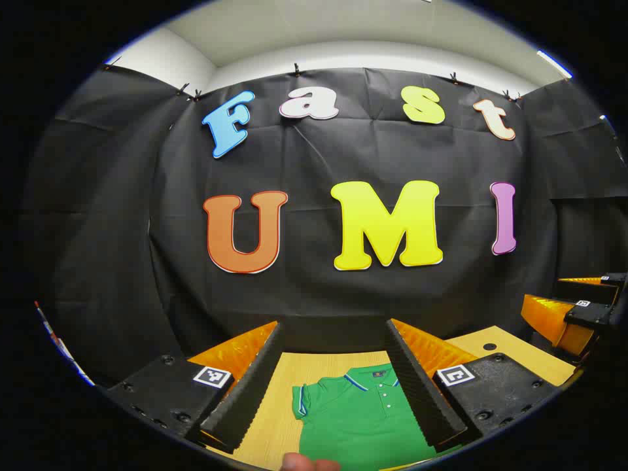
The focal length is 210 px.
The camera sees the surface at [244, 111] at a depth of 26.0 inches.
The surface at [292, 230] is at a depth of 24.1 inches.
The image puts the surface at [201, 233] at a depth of 25.4 inches.
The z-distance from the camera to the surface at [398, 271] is 22.6 inches.
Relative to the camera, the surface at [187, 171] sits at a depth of 25.4 inches.
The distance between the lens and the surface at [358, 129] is 24.2 inches.
